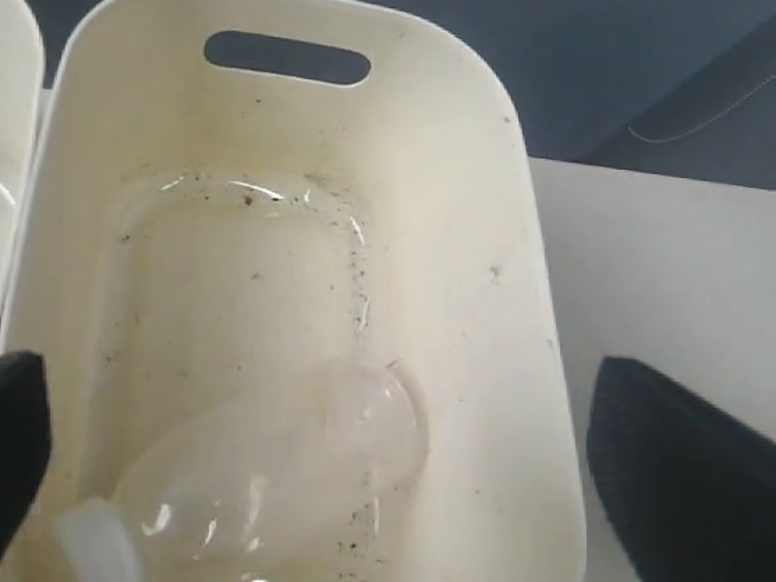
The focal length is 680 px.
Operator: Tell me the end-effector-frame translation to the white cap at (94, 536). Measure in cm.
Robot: left: 9, down: 14 and forward: 11
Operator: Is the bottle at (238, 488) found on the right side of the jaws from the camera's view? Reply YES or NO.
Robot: NO
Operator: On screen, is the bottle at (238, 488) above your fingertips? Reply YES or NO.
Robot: NO
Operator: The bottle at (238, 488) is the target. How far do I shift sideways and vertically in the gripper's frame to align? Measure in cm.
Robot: left: 4 and down: 16
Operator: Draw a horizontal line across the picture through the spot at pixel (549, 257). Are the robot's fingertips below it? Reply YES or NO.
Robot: YES
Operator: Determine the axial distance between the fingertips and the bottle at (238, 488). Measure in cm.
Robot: 16
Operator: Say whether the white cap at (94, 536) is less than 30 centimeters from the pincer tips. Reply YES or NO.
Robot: YES
